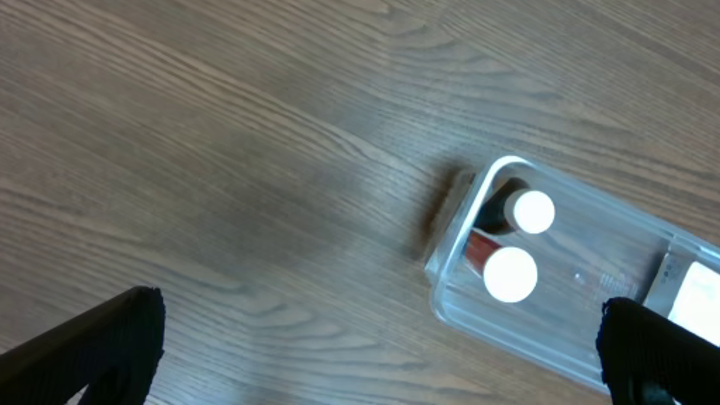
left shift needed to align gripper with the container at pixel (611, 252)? No.
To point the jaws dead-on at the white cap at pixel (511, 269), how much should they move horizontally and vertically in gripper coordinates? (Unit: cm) 8.2 cm to the right / 11.7 cm down.
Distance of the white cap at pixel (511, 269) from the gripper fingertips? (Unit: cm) 20.9 cm.
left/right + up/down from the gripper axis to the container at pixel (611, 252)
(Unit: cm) 22.3 cm to the right / 20.8 cm down.
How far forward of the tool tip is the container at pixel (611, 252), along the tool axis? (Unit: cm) 28.3 cm.
